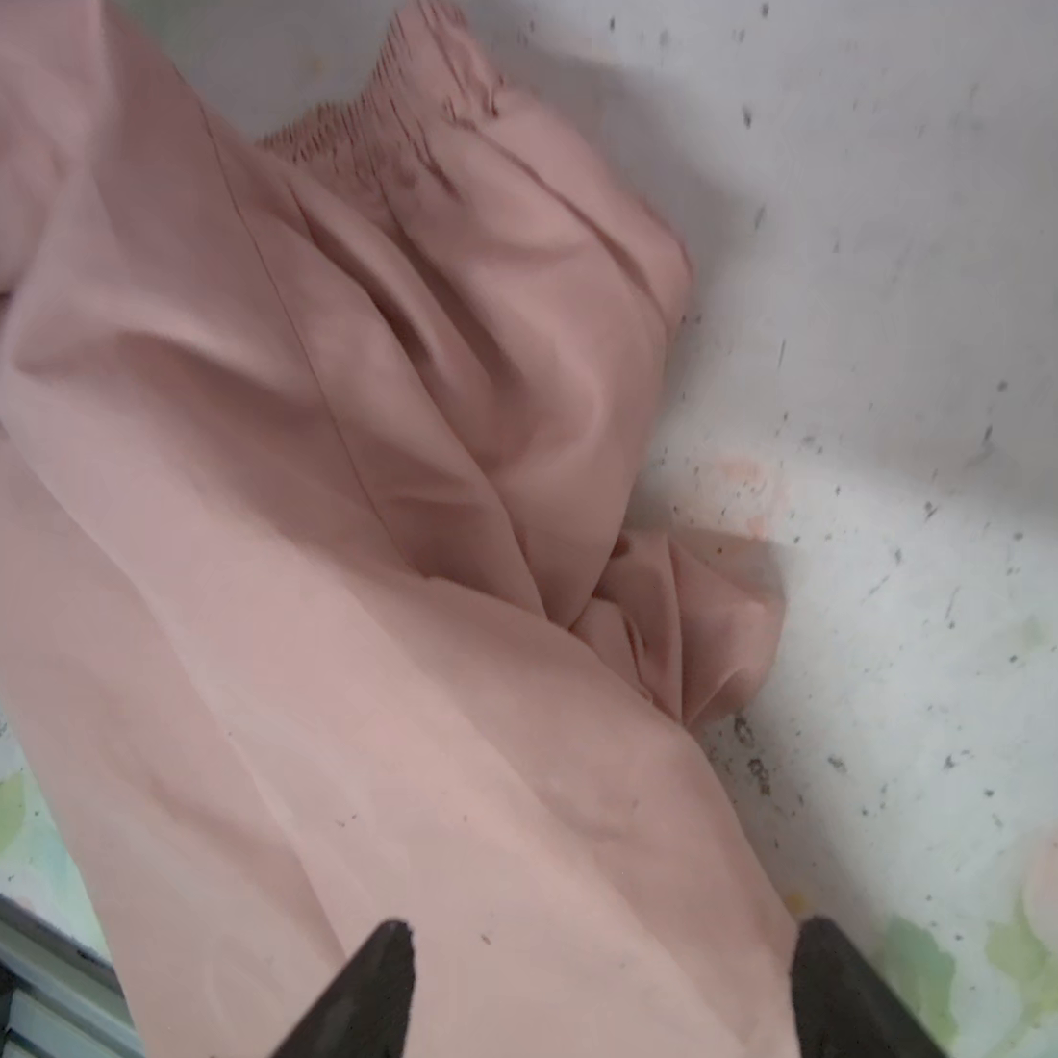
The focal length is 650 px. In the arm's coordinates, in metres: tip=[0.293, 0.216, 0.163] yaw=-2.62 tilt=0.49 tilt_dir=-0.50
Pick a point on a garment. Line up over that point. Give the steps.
Garment: at (349, 676)
Spot straight below the gripper: (673, 783)
Error right in the image: about -0.069 m
Error up in the image: about 0.028 m
Image right, in the arm's axes = (cos(yaw), sin(yaw)) = (cos(-2.62), sin(-2.62)) = (-0.867, -0.498)
Image up, in the arm's axes = (-sin(yaw), cos(yaw)) = (0.498, -0.867)
Move = error right * image right + error up * image up = -0.069 * (-0.867, -0.498) + 0.028 * (0.498, -0.867) = (0.074, 0.010) m
New position = tip + move = (0.293, 0.216) + (0.074, 0.010) = (0.367, 0.226) m
Distance to move = sqrt(0.074^2 + 0.010^2) = 0.075 m
Lined up before the move (within 0.02 m)? 0.075 >= 0.02, so no
